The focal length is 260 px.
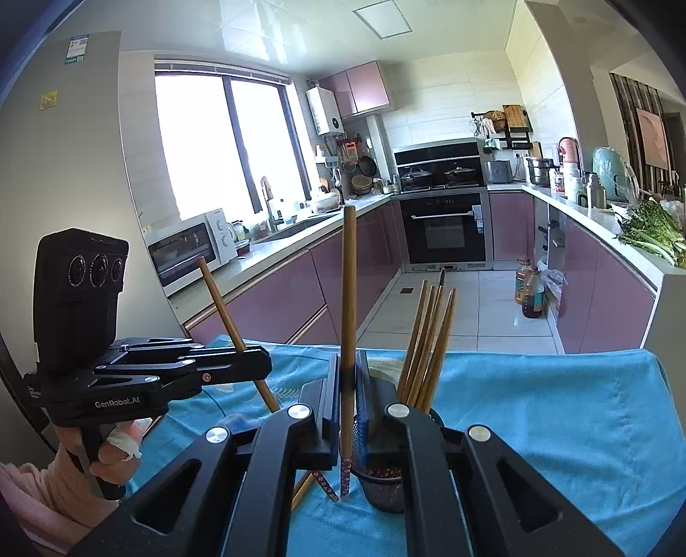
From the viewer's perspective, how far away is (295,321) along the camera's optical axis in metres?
1.17

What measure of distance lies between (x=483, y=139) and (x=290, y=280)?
242.8 centimetres

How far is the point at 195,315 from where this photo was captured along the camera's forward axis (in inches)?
28.99

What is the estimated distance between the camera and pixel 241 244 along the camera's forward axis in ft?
4.06

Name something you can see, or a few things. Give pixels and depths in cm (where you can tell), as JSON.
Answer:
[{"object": "microwave", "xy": [189, 249], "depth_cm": 90.4}, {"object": "dark mesh holder", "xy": [382, 484]}]

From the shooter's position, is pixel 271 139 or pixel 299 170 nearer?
pixel 271 139

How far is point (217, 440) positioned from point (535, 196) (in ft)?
7.02

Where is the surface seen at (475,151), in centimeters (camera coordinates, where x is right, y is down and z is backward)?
(129.6, -144.1, -208.3)

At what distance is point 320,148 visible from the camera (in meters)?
2.22

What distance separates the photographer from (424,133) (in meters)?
2.32

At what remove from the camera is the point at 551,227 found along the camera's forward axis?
3.974 feet

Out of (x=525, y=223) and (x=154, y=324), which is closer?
(x=154, y=324)

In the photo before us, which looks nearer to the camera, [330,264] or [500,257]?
[330,264]

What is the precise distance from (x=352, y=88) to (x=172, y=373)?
3017mm

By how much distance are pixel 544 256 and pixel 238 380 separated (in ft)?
6.54

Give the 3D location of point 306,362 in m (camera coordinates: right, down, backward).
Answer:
(-0.066, 0.116, -0.453)

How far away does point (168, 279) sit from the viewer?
2.729ft

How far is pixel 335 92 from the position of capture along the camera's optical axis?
2.22 metres
